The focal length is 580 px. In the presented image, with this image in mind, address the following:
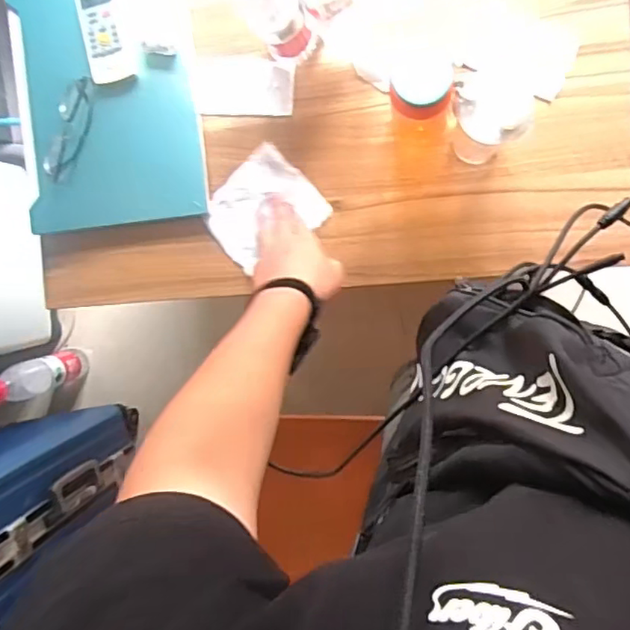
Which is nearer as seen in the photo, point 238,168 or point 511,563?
point 511,563

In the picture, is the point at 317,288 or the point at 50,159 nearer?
the point at 317,288

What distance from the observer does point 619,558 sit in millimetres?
232

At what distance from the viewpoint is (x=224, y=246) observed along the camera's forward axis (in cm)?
77.9

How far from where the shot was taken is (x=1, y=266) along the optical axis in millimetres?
1643

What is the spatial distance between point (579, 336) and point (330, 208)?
44.3 centimetres

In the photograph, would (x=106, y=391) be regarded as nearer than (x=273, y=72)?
No

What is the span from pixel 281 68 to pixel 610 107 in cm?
41.9

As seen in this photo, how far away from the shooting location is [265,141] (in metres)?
0.753

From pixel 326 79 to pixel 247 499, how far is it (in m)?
0.546

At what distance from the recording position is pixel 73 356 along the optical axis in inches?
63.07

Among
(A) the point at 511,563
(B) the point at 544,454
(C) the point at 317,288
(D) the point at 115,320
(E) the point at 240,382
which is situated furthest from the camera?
(D) the point at 115,320

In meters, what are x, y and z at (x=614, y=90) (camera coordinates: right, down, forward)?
(0.370, -0.277, 0.679)

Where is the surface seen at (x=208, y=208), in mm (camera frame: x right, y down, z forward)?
(-142, -145, 774)

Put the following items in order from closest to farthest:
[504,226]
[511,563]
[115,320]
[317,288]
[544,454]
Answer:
1. [511,563]
2. [544,454]
3. [317,288]
4. [504,226]
5. [115,320]

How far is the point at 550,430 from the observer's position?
32.6 centimetres

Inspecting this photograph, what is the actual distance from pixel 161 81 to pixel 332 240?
0.313 meters

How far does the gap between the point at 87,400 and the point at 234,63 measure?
1.260 metres

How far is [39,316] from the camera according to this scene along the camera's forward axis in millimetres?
1836

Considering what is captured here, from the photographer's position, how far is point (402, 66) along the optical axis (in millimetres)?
533

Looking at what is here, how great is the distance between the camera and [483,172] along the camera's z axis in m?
0.719

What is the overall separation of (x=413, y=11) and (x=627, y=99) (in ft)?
0.947

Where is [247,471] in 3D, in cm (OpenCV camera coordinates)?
(-4.8, 11.1, 42.9)
